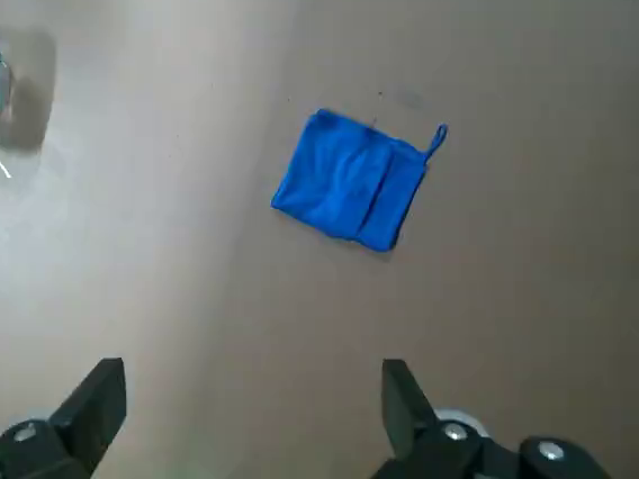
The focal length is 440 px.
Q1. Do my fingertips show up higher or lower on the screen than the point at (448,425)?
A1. higher

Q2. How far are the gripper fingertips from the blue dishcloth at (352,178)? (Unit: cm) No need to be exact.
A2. 45

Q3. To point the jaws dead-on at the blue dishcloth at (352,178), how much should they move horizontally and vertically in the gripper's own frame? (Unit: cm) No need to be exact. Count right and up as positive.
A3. (10, 5)

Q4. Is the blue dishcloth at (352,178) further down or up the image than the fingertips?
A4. up

